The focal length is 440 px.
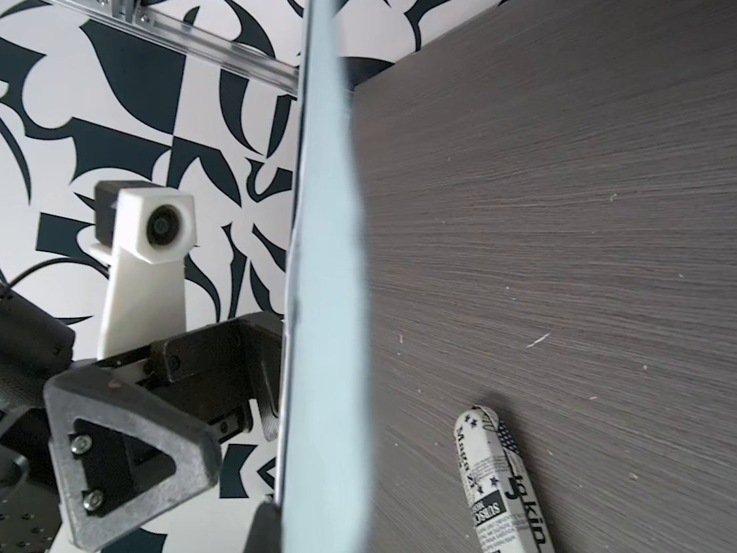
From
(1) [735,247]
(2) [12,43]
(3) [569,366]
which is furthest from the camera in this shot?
(2) [12,43]

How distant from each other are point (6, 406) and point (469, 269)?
42.0 cm

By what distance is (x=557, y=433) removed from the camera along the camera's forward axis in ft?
1.28

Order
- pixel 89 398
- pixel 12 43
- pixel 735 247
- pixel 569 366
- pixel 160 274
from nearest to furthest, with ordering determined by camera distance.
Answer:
pixel 89 398 < pixel 160 274 < pixel 735 247 < pixel 569 366 < pixel 12 43

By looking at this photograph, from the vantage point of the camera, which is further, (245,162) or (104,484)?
(245,162)

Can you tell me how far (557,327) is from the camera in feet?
1.32

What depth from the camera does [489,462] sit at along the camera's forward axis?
0.39 meters

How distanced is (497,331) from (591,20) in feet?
0.89

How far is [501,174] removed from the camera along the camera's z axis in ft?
1.58

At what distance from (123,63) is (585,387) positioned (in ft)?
2.41

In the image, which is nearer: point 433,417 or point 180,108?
point 433,417

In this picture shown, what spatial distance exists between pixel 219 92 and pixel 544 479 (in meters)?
0.69

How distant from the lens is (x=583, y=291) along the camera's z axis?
38.9 cm

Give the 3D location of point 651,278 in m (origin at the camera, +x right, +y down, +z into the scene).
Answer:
(0.195, 0.001, 0.352)

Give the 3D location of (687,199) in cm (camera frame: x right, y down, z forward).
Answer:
(21.1, -4.9, 34.3)

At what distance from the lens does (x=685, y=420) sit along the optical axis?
0.32 m

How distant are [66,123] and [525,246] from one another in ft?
2.15

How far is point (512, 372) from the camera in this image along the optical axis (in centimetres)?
43.2

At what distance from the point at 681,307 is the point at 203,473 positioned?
0.33 m

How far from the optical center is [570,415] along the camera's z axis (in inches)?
15.07

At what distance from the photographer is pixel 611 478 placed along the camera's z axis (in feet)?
1.15

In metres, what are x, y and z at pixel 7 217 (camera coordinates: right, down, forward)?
(-0.538, -0.082, 0.568)

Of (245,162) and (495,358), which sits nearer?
(495,358)
